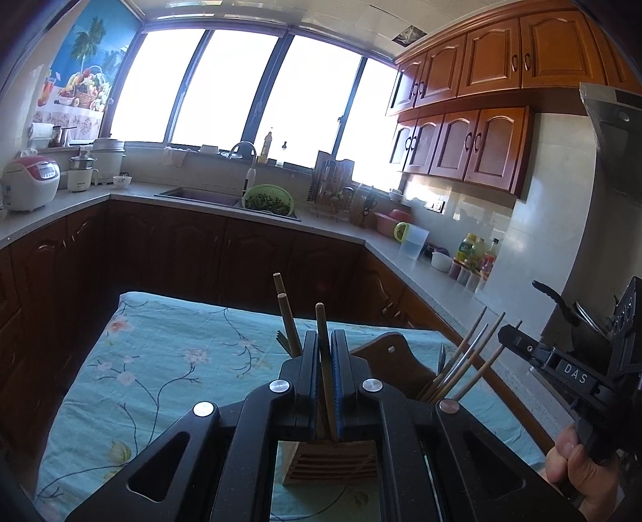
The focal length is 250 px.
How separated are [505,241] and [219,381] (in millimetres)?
1039

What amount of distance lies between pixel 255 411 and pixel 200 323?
0.40 m

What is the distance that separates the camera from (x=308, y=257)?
1.27m

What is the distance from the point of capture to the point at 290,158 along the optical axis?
1669 millimetres

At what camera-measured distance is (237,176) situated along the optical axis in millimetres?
1486

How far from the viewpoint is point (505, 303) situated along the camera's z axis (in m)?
0.76

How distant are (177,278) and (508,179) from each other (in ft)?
5.29

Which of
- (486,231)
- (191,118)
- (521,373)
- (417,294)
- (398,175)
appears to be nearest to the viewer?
(521,373)

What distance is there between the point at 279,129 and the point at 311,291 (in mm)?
1225

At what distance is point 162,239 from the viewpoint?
3.411 ft

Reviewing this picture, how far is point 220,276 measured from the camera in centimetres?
119.9

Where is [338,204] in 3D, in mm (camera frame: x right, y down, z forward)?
(84, -460, 1560)

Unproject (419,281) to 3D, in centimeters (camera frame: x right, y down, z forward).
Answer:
(35.1, 2.4, 87.0)

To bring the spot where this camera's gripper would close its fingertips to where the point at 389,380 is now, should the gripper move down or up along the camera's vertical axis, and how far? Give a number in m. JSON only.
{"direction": "down", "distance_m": 0.064}

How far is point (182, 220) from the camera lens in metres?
1.03

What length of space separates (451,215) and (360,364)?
1590 mm

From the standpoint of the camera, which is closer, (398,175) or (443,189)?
(443,189)

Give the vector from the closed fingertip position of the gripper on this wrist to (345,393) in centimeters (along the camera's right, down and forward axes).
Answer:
(0.7, 0.5, -5.4)

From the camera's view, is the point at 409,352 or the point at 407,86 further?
the point at 407,86

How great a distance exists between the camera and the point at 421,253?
141.1 cm

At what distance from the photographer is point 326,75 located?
1.47m

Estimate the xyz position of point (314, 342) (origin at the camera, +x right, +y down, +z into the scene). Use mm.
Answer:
(-5, 31, 110)

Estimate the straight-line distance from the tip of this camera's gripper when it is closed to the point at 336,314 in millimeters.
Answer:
1327

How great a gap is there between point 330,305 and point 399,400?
135.3 cm

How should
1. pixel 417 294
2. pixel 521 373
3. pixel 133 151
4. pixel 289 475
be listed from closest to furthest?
pixel 289 475 < pixel 521 373 < pixel 417 294 < pixel 133 151

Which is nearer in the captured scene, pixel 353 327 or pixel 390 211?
pixel 353 327

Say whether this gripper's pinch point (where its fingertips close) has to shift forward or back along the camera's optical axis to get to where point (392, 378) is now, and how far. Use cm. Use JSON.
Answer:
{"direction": "forward", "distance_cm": 8.3}
